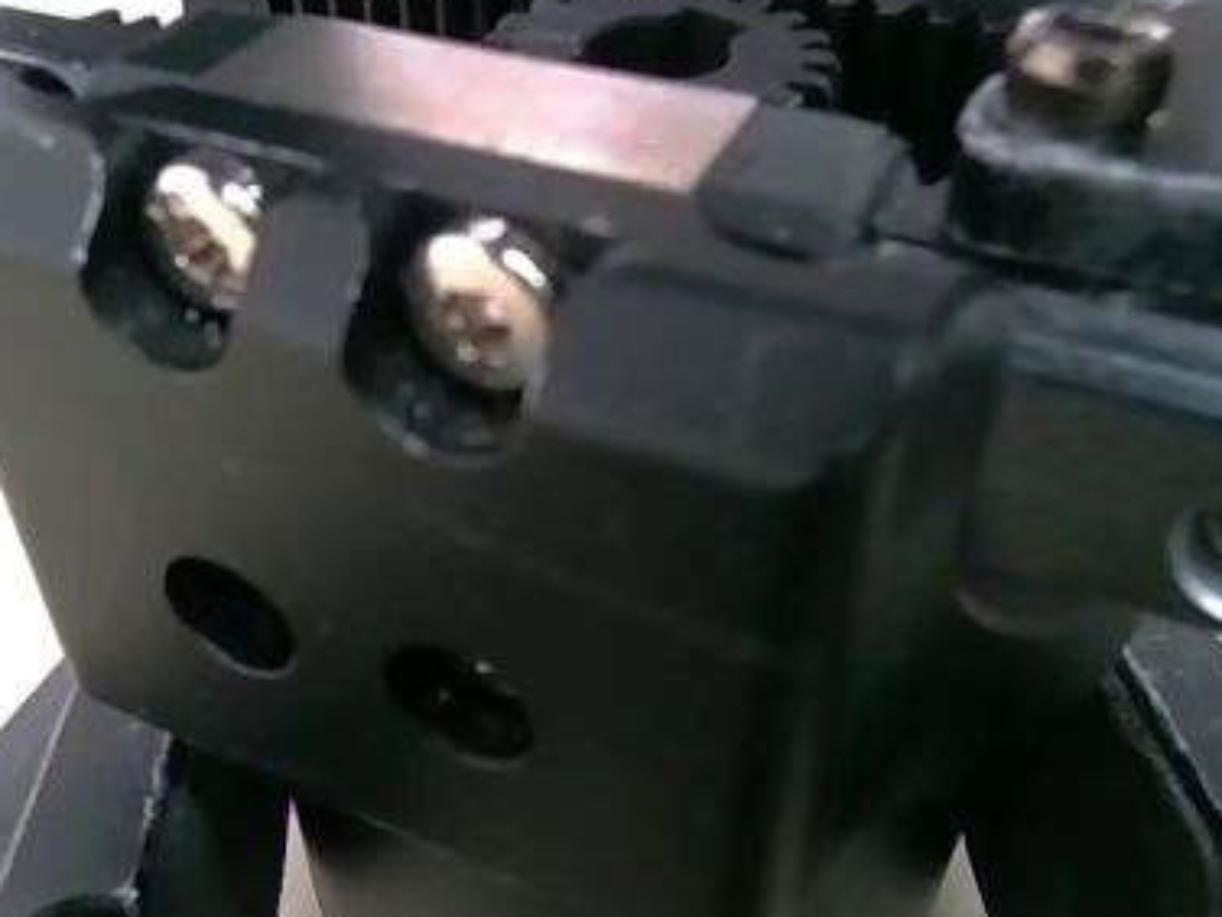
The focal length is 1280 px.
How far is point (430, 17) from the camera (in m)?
0.072
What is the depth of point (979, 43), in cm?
6.0
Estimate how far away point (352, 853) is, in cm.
7.2
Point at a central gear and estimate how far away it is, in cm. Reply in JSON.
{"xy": [736, 40], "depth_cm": 6.1}
